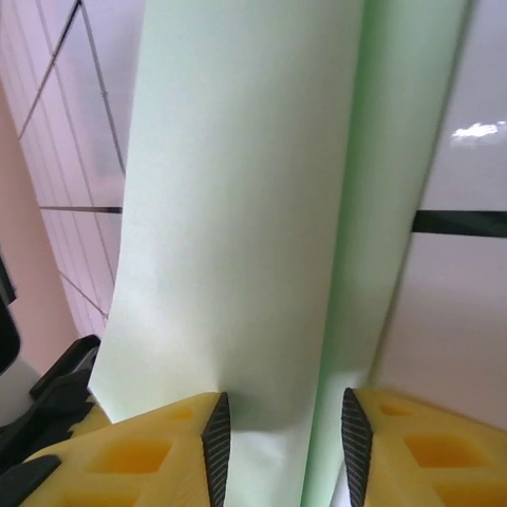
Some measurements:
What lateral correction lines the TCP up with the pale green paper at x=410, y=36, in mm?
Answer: Right 18 millimeters
